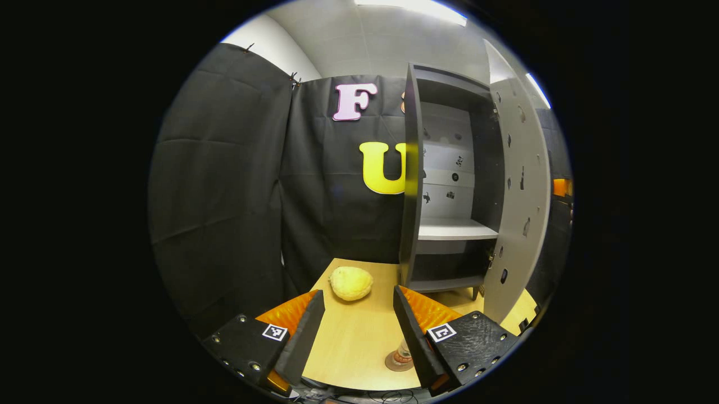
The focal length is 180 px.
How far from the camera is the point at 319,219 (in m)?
1.038

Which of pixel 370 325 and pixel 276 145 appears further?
pixel 276 145

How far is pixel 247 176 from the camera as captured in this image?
0.865 meters

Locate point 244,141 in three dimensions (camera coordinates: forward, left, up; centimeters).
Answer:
(80.2, 64.5, 40.9)

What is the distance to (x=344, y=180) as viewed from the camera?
984 mm

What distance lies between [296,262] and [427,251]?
0.859 m

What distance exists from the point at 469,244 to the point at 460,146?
50.9 centimetres

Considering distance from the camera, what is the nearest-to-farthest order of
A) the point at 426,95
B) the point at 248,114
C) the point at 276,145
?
the point at 426,95
the point at 248,114
the point at 276,145

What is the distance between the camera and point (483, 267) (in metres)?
0.513

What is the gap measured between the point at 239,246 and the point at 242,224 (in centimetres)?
14.8

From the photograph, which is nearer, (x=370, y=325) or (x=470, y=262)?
(x=370, y=325)

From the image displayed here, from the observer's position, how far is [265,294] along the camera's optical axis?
37.73 inches

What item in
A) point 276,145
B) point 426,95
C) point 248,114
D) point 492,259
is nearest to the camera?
point 492,259

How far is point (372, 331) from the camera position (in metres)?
0.426

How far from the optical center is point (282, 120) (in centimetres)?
105.2

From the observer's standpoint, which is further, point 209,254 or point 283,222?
point 283,222

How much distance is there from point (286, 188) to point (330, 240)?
1.553 ft

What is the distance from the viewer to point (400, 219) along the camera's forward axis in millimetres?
939

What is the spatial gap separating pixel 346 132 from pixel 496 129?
0.798 m

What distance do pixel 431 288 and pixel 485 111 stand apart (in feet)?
2.642

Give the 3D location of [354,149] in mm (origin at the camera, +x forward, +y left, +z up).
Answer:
(973, 22, 356)

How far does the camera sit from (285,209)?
1.092 meters

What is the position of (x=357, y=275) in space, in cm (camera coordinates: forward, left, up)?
(61.8, 0.4, -30.1)
